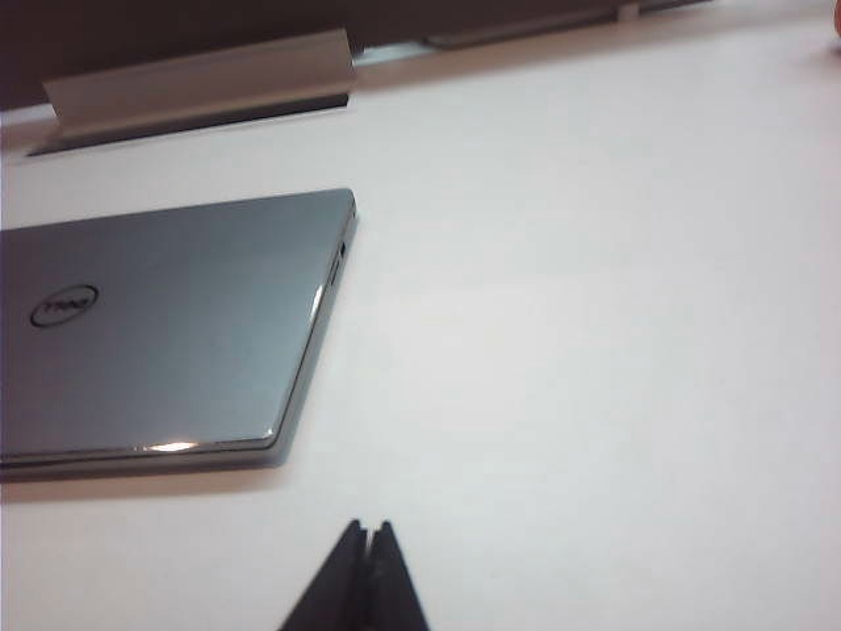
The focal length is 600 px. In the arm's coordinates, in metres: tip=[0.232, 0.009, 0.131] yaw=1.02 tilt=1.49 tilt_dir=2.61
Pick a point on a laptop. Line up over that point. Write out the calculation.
Laptop: pixel (172, 330)
Where the gripper would land: below the picture
Gap right in the picture ≈ -0.150 m
Gap up in the picture ≈ 0.198 m
Picture right, in the arm's axes = (cos(yaw), sin(yaw)) = (cos(1.02), sin(1.02)) = (0.523, 0.852)
Picture up, in the arm's axes = (-sin(yaw), cos(yaw)) = (-0.852, 0.523)
Move = gap right × picture right + gap up × picture up = -0.150 × (0.523, 0.852) + 0.198 × (-0.852, 0.523) = (-0.247, -0.024) m
Goal = tip + move = (0.232, 0.009) + (-0.247, -0.024) = (-0.015, -0.015) m
Distance to move = √((-0.247)² + (-0.024)²) = 0.248 m
Already lined up (within 0.02 m)? 0.248 ≥ 0.02, so no
